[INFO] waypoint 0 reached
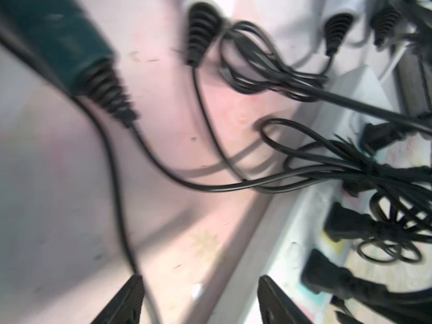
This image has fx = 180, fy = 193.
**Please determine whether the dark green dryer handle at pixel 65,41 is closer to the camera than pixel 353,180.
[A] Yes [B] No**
A

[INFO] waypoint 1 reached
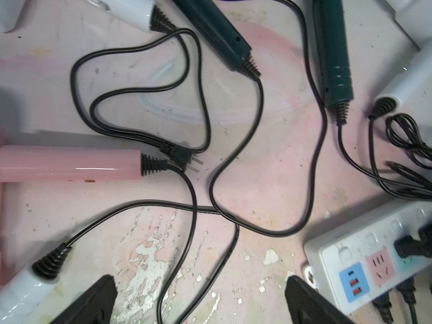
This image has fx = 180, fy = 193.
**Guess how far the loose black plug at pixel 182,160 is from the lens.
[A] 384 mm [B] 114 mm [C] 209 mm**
C

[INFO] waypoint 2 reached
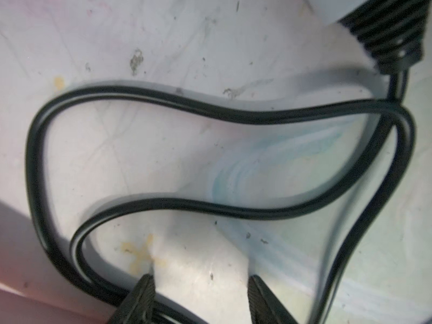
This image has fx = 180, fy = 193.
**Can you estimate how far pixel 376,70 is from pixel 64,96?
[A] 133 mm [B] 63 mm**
A

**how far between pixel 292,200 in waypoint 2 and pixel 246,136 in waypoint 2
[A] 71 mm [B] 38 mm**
B

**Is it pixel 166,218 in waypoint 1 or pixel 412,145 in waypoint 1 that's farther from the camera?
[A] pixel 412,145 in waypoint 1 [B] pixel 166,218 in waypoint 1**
A

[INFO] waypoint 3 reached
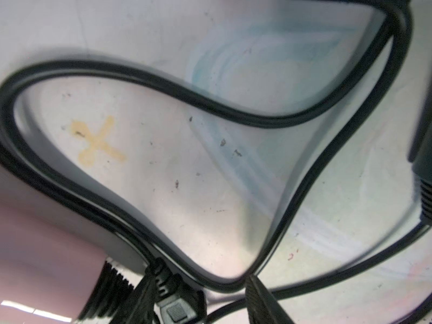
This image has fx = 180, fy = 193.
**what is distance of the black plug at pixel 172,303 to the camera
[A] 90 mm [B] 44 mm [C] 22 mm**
A

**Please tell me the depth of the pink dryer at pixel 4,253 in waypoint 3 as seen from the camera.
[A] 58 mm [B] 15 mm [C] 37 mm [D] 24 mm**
A

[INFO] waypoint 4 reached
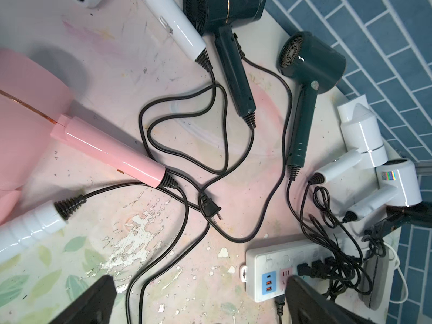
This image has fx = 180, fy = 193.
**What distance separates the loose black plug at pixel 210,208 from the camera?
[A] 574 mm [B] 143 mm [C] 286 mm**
C

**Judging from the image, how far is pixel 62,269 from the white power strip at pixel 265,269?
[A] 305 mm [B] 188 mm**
A

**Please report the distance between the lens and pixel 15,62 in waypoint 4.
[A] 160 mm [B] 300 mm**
A

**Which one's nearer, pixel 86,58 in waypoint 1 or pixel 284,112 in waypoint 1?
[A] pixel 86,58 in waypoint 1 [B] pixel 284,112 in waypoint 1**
A

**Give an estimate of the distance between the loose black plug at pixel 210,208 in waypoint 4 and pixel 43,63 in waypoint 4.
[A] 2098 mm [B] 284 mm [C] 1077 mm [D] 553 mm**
B

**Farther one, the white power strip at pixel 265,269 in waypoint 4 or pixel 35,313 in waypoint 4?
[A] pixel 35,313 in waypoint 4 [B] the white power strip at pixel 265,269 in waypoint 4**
B

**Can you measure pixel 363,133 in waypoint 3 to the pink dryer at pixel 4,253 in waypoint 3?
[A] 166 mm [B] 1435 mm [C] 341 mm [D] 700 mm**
A

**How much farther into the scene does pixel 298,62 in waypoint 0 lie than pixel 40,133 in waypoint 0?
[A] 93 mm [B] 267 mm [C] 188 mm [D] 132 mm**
A

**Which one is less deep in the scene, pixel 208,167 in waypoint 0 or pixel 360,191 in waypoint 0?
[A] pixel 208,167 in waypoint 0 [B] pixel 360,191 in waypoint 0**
A

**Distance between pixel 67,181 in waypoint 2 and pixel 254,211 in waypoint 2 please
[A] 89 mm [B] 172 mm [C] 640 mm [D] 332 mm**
A

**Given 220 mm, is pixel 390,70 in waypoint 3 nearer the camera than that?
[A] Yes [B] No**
A

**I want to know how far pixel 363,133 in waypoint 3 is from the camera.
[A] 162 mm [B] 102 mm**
B

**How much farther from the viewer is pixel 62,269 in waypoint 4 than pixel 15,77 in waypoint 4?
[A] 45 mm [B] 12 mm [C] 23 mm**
A

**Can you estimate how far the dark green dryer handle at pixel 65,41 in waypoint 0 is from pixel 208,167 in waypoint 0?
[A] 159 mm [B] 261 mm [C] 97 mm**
C

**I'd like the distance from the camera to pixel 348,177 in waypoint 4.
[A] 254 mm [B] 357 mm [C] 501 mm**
C

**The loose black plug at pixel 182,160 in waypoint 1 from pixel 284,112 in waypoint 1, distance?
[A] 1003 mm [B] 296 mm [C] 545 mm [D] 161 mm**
D

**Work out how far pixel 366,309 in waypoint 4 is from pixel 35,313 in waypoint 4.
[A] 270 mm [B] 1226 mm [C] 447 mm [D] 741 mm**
D

